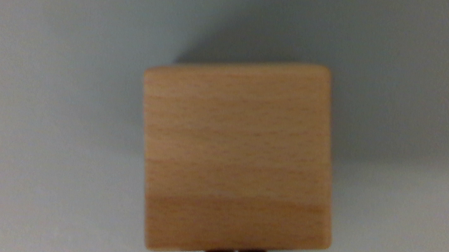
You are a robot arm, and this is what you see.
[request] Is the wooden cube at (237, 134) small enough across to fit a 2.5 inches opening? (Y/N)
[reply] Y
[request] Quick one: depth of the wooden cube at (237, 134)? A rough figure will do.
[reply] 5 inches
